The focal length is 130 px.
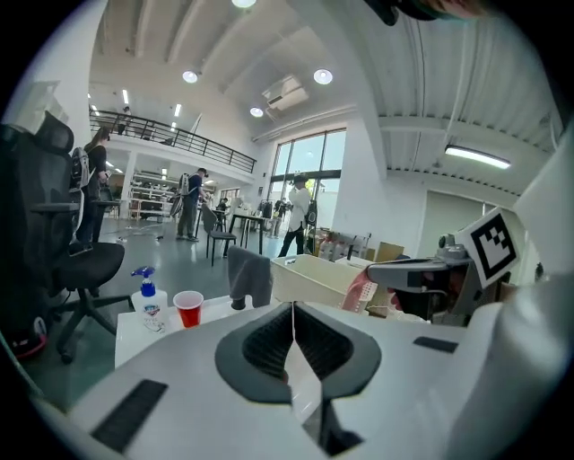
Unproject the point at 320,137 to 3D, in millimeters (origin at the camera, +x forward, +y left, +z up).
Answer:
(4421, -1182, 3602)

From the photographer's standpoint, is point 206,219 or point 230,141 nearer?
point 206,219

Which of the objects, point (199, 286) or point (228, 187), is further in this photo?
point (228, 187)

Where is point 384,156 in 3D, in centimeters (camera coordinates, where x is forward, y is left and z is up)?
(210.0, -184.0, 148.6)

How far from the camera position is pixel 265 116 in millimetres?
4890

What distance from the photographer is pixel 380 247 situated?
9.974ft

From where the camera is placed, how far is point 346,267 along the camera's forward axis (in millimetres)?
544

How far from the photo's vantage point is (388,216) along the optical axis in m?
2.985

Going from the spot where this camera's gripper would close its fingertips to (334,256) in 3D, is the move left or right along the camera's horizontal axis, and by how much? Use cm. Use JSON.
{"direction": "right", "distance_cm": 116.1}

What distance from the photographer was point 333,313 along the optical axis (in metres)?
0.082

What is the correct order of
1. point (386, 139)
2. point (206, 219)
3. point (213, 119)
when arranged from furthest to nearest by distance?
point (213, 119) > point (386, 139) > point (206, 219)

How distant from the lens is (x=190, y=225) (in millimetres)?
2477

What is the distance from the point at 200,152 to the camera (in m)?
4.522

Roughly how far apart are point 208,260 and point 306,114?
5624 millimetres

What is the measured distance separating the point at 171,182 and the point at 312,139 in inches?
228.51

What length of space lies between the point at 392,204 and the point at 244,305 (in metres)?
3.873

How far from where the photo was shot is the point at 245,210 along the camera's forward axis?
209.8cm

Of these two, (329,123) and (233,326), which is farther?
(329,123)

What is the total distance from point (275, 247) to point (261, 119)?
6.012 metres

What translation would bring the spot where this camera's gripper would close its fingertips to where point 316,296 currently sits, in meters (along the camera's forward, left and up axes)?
(0.255, -0.069, -0.126)

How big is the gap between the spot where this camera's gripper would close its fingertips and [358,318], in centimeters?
5.2

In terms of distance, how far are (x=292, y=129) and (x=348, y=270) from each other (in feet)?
20.125

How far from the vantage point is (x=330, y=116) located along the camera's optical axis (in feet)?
11.933

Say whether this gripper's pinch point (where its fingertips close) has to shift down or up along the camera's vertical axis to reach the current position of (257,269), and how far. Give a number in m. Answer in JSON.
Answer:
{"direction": "down", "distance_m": 0.035}

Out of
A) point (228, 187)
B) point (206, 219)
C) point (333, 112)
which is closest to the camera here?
point (206, 219)

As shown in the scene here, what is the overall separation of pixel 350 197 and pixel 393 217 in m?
1.284

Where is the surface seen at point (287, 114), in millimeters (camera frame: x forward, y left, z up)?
(4630, 75, 5013)
